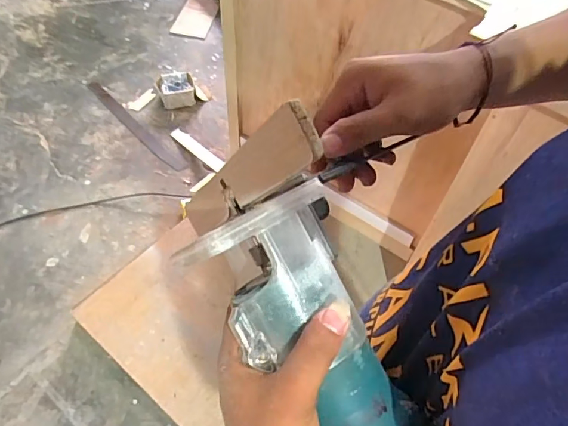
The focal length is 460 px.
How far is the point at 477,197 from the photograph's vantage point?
1.00 m

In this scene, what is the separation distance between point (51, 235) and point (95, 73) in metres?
0.90

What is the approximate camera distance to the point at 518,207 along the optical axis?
26.1 centimetres

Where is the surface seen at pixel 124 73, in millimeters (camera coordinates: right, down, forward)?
(-755, -665, 2172)

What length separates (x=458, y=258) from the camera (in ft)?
0.98

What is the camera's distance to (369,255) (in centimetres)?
163.7

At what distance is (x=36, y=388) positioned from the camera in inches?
53.09

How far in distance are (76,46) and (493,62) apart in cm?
241.0

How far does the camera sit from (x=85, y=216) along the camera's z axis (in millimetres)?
1701

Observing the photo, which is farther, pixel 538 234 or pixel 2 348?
pixel 2 348

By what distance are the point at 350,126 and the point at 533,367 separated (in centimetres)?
17.6

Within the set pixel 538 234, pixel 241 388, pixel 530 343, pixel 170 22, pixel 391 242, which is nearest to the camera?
pixel 530 343

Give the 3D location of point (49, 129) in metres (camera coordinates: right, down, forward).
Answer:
(-1.000, -0.357, 1.948)

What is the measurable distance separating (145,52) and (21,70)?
0.58 metres

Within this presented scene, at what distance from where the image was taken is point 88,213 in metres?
1.71

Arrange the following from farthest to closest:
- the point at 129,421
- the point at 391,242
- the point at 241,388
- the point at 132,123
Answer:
the point at 132,123 → the point at 391,242 → the point at 129,421 → the point at 241,388

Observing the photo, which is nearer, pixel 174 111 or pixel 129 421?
pixel 129 421

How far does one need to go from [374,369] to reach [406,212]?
1.20 m

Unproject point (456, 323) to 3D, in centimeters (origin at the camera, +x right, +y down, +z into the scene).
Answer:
(10.5, 6.7, 27.7)

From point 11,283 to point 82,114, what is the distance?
0.81 meters

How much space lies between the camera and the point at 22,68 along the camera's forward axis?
2.18 metres

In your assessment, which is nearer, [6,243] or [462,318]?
[462,318]

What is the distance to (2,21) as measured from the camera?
2.38 m
